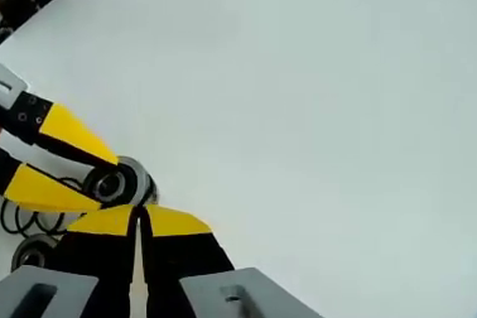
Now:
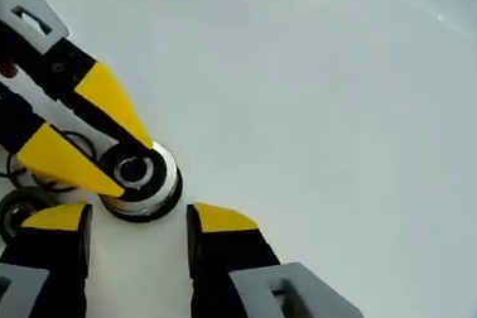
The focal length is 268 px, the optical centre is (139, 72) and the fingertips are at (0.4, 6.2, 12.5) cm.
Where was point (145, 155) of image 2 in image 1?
[116, 171]
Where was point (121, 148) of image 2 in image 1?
[98, 171]
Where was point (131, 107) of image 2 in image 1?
[90, 133]
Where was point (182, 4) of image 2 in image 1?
[138, 28]
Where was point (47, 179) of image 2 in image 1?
[50, 223]
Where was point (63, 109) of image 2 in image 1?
[42, 151]
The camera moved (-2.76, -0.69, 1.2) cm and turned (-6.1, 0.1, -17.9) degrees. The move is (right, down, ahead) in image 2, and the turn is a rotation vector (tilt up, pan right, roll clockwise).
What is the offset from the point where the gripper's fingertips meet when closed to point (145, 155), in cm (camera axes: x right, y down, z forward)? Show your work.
Same point in image 1: (116, 171)
Lens distortion: small
With the camera's turn undone = (116, 171) rotated by (6.1, -0.1, 17.9) degrees = (92, 129)
Disparity in x = 92 − 145 = -53 px
Pixels from centre = 92 − 139 = -47 px
Depth = (focal length × move right − pixels from centre × move ahead) ÷ disparity = (268 × (-2.76) − (-47) × 1.2) ÷ (-53) = (-739.68 − (-56.4)) ÷ (-53) = -683.28 ÷ (-53) = 12.9 cm
Right of the camera = (x − centre x) × depth ÷ focal length = (145 − 139) × 12.9 ÷ 268 = 0.3 cm
Down from the camera = (y − centre y) × depth ÷ focal length = (155 − 72) × 12.9 ÷ 268 = 4.0 cm
From the fingertips = (right, down, depth) − fingertips = (0.3, 4.0, 12.9) − (0.4, 6.2, 12.5) = (-0.1, -2.2, 0.4) cm
If I closed now, would that point be between the fingertips? no
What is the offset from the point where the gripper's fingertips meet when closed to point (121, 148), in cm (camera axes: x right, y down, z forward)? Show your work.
Same point in image 1: (98, 171)
Lens distortion: too large to triangulate
Depth by eye ≈ 13.6 cm
Right of the camera = (x − centre x) × depth ÷ focal length = (121 − 139) × 13.6 ÷ 268 = -0.9 cm
Down from the camera = (y − centre y) × depth ÷ focal length = (148 − 72) × 13.6 ÷ 268 = 3.9 cm
From the fingertips = (right, down, depth) − fingertips = (-0.9, 3.9, 13.6) − (0.4, 6.2, 12.5) = (-1.3, -2.3, 1.1) cm
If I closed now, would that point be between the fingertips? no
